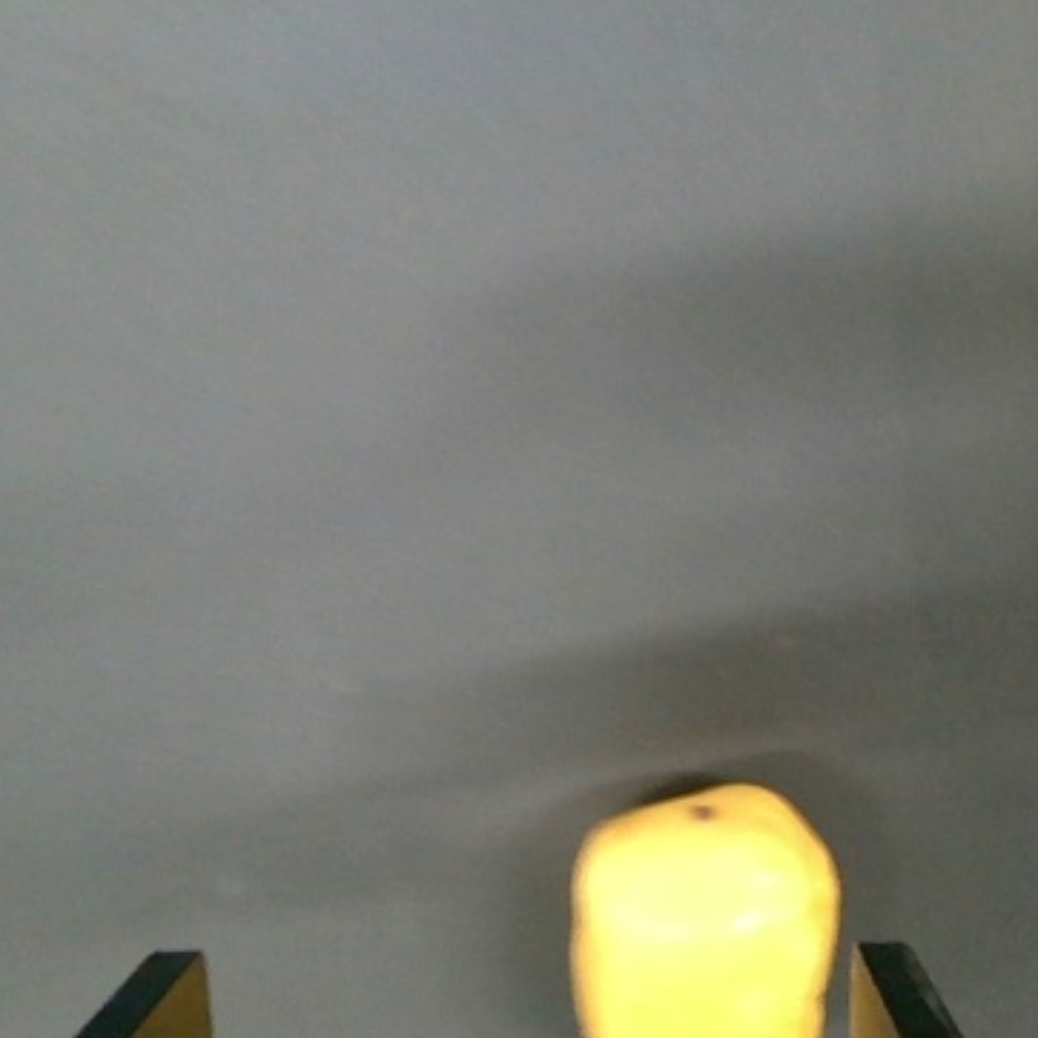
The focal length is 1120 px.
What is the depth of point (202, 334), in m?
0.226
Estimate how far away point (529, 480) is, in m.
0.239
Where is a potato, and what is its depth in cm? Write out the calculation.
Location: (706, 890)
Edge pixels: (572, 959), (830, 959)
Size in the image = 830 - 572 = 258 px
True size ≈ 5.8 cm
Depth = focal length · true size / size in the image = 1120 · 5.8 / 258 = 25.2 cm
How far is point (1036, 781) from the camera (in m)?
0.272
